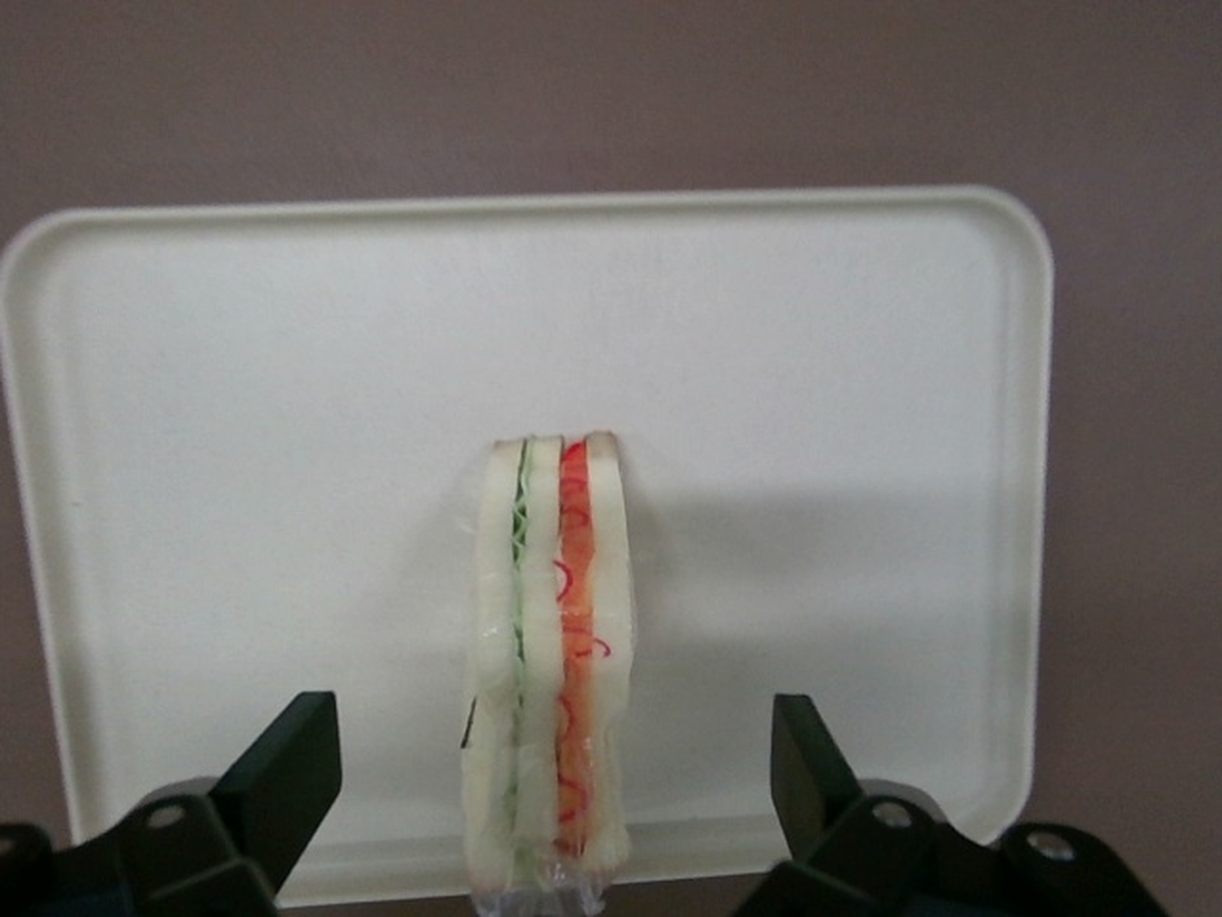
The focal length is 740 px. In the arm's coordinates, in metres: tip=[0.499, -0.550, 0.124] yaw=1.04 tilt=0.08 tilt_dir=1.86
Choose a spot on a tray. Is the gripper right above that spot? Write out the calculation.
Tray: pixel (228, 478)
Where the gripper would land: (564, 614)
Gap right in the image ≈ -0.124 m
Gap up in the image ≈ 0.039 m
Image right, in the arm's axes = (cos(yaw), sin(yaw)) = (cos(1.04), sin(1.04)) = (0.506, 0.862)
Image up, in the arm's axes = (-sin(yaw), cos(yaw)) = (-0.862, 0.506)
Move = gap right · image right + gap up · image up = -0.124 · (0.506, 0.862) + 0.039 · (-0.862, 0.506) = (-0.096, -0.087) m
Target = tip + move = (0.499, -0.550) + (-0.096, -0.087) = (0.403, -0.637) m
Distance to move = √((-0.096)² + (-0.087)²) = 0.130 m
Lined up (within 0.02 m)? 0.130 ≥ 0.02, so no
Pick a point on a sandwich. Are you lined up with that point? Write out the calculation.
Sandwich: pixel (552, 669)
Where the gripper would land: (564, 614)
Gap right in the image ≈ -0.003 m
Gap up in the image ≈ -0.015 m
Image right, in the arm's axes = (cos(yaw), sin(yaw)) = (cos(1.04), sin(1.04)) = (0.506, 0.862)
Image up, in the arm's axes = (-sin(yaw), cos(yaw)) = (-0.862, 0.506)
Move = gap right · image right + gap up · image up = -0.003 · (0.506, 0.862) + (-0.015) · (-0.862, 0.506) = (0.011, -0.010) m
Target = tip + move = (0.499, -0.550) + (0.011, -0.010) = (0.510, -0.560) m
Distance to move = √(0.011² + (-0.010)²) = 0.015 m
Lined up (within 0.02 m)? 0.015 < 0.02, so yes
